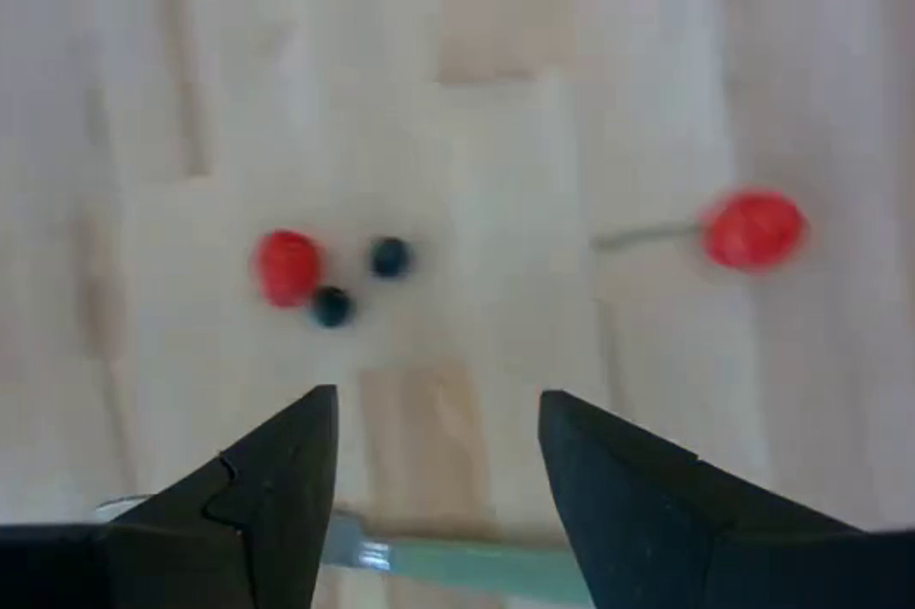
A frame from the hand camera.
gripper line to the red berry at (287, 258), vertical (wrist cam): 0.3in up
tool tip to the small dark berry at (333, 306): 3.6in
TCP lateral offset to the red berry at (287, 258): 1.8in to the left
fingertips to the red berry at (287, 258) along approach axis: 3.4in
